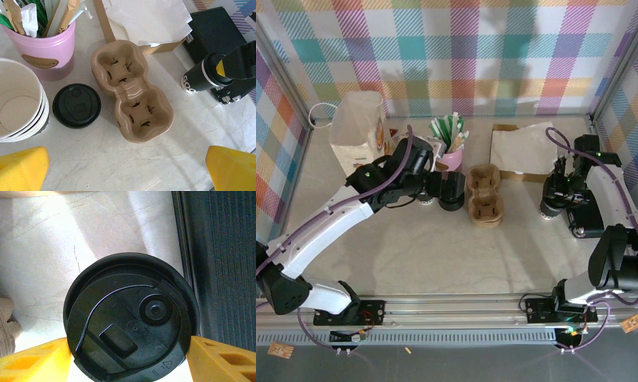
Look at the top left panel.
How much left-right adjustment before the fingers are lined up with the cup carrier @ (132, 91) (millimeters)? Number only. Use signs: + is right.
+13
Forward gap along the gripper's pointing direction between gripper tips and the cup carrier @ (132, 91) (millimeters)? Number only.
217
